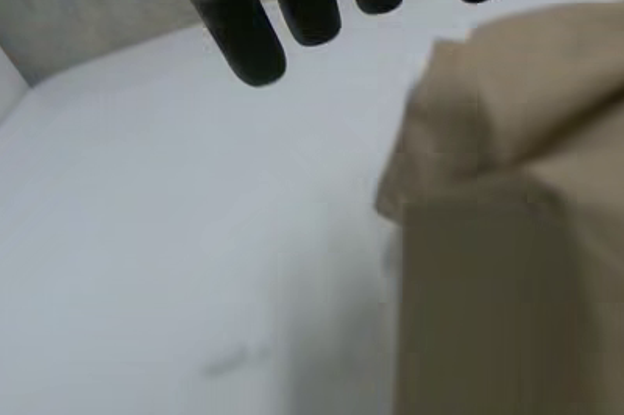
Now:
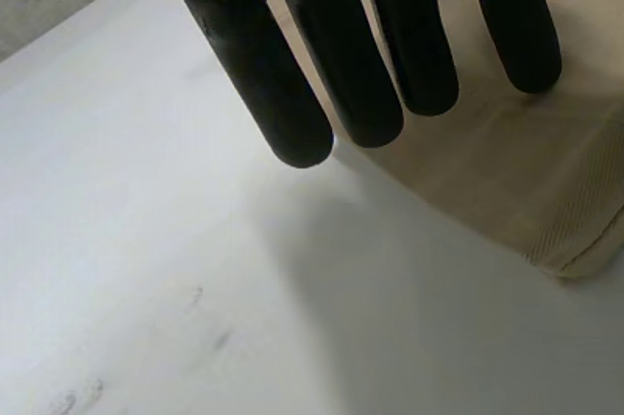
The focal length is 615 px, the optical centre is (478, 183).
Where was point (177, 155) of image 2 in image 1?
[344, 187]
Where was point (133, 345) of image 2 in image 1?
[287, 331]
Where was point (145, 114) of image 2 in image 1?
[327, 136]
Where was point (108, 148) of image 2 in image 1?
[294, 155]
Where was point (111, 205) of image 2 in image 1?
[289, 208]
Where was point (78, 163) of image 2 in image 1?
[270, 157]
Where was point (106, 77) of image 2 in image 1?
[303, 81]
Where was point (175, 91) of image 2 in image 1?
[353, 124]
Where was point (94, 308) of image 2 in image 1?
[265, 289]
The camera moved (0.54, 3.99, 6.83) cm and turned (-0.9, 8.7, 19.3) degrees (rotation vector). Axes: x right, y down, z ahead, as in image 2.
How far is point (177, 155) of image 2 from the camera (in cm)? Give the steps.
Same point in image 1: (344, 187)
Lens distortion: small
Without the rotation = (344, 187) rotated by (0.9, -8.7, -19.3) degrees = (252, 240)
Disparity in y = 240 − 155 = 85 px
Pixels from centre = 240 − 183 = 57 px
Depth = (focal length × move down − pixels from centre × move ahead) / disparity = (615 × 3.99 − 57 × 6.83) / 85 = (2453.85 − 389.31) / 85 = 2064.54 / 85 = 24.3 cm
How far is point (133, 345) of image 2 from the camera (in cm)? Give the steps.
Same point in image 1: (287, 331)
Lens distortion: small
Without the rotation = (287, 331) rotated by (0.9, -8.7, -19.3) degrees = (245, 402)
Disparity in x = 245 − 133 = 112 px
Pixels from centre = 245 − 478 = -233 px
Depth = (focal length × move right − pixels from centre × move ahead) / disparity = (615 × 0.54 − (-233) × 6.83) / 112 = (332.1 − (-1591.39)) / 112 = 1923.49 / 112 = 17.2 cm
